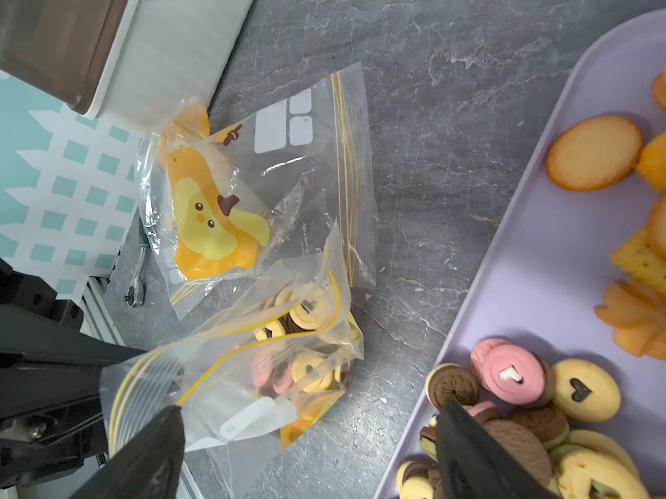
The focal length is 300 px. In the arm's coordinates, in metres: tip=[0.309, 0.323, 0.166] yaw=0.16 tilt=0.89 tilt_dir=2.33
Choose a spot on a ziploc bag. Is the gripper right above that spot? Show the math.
Ziploc bag: at (248, 194)
Spot straight below the gripper: (428, 378)
Offset right in the picture: about -0.128 m
Offset up in the picture: about 0.144 m
Picture right, in the arm's axes = (cos(yaw), sin(yaw)) = (cos(0.16), sin(0.16)) = (0.987, 0.159)
Picture up, in the arm's axes = (-sin(yaw), cos(yaw)) = (-0.159, 0.987)
Move = offset right * picture right + offset up * picture up = -0.128 * (0.987, 0.159) + 0.144 * (-0.159, 0.987) = (-0.149, 0.122) m
New position = tip + move = (0.309, 0.323) + (-0.149, 0.122) = (0.160, 0.445) m
Distance to move = sqrt((-0.149)^2 + 0.122^2) = 0.193 m
Lined up (within 0.02 m)? 0.193 >= 0.02, so no
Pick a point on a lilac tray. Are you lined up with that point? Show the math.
Lilac tray: at (545, 275)
Spot straight below the gripper: (428, 378)
Offset right in the picture: about 0.076 m
Offset up in the picture: about 0.063 m
Picture right, in the arm's axes = (cos(yaw), sin(yaw)) = (cos(0.16), sin(0.16)) = (0.987, 0.159)
Picture up, in the arm's axes = (-sin(yaw), cos(yaw)) = (-0.159, 0.987)
Move = offset right * picture right + offset up * picture up = 0.076 * (0.987, 0.159) + 0.063 * (-0.159, 0.987) = (0.065, 0.074) m
New position = tip + move = (0.309, 0.323) + (0.065, 0.074) = (0.374, 0.397) m
Distance to move = sqrt(0.065^2 + 0.074^2) = 0.098 m
Lined up (within 0.02 m)? 0.098 >= 0.02, so no
